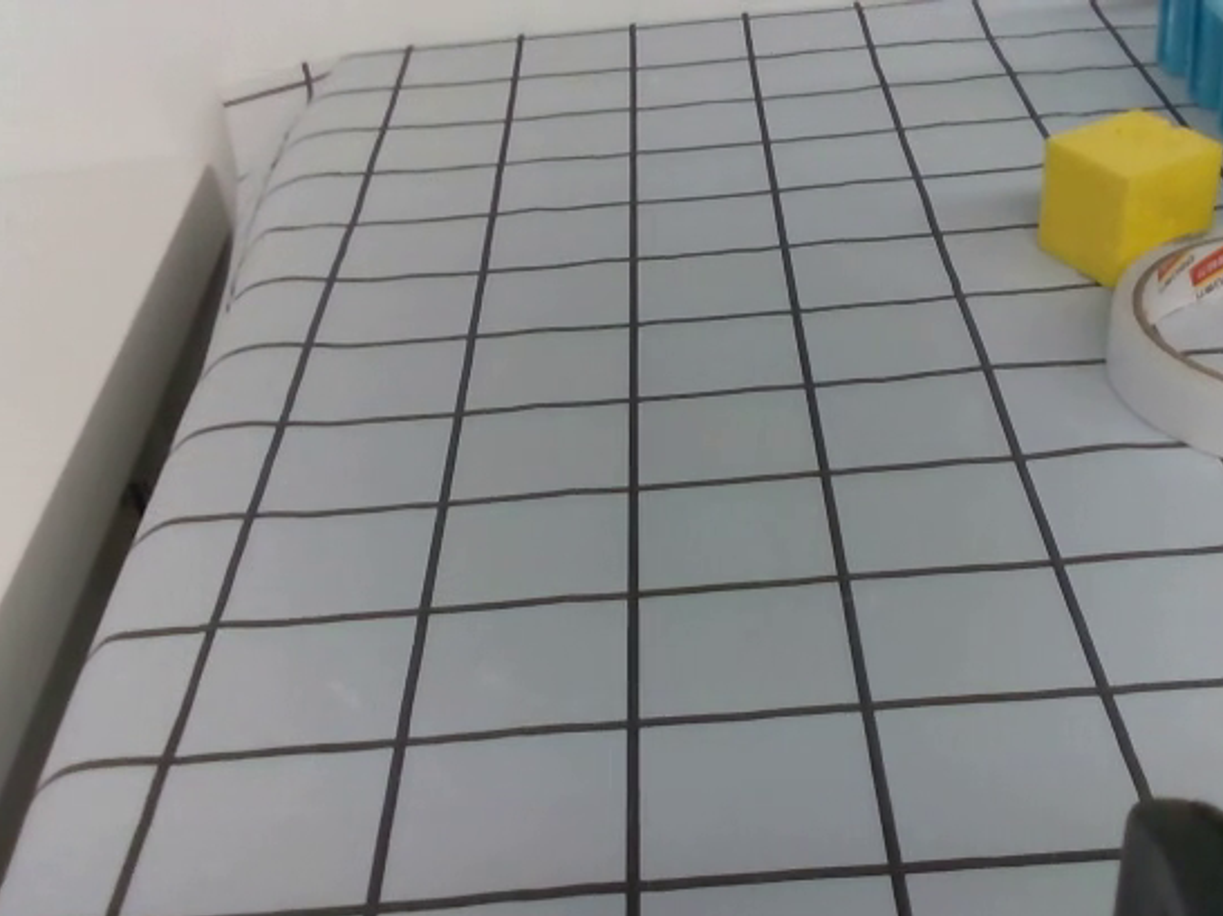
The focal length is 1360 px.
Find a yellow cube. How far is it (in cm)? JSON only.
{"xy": [1132, 180], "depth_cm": 40.1}
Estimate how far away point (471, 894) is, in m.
0.268
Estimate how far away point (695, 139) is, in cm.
54.0
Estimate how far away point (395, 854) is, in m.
0.277
